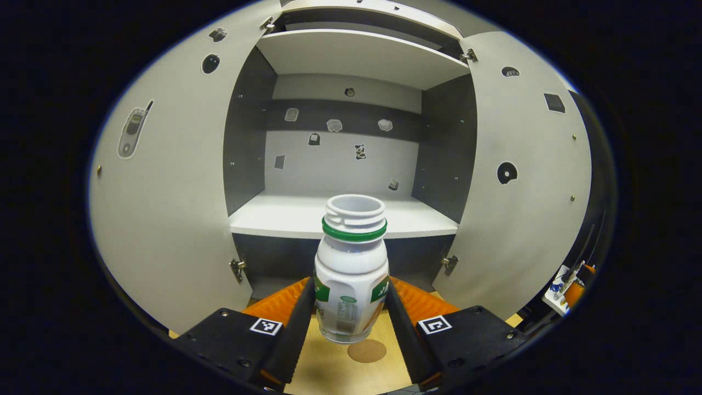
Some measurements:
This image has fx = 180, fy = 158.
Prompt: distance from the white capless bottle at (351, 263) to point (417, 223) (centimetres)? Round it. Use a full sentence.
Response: The 3D distance between the white capless bottle at (351, 263) and point (417, 223) comes to 29 centimetres.

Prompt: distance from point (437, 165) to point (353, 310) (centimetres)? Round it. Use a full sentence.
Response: The 3D distance between point (437, 165) and point (353, 310) comes to 46 centimetres.

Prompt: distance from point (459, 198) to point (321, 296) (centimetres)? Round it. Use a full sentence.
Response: The 3D distance between point (459, 198) and point (321, 296) comes to 37 centimetres.

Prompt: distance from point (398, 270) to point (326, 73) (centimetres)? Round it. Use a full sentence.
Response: The 3D distance between point (398, 270) and point (326, 73) comes to 70 centimetres.

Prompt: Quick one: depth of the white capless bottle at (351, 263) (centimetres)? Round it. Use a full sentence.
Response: The depth of the white capless bottle at (351, 263) is 9 centimetres.

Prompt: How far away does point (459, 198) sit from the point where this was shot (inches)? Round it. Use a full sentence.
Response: From the lens, point (459, 198) is about 13 inches away.

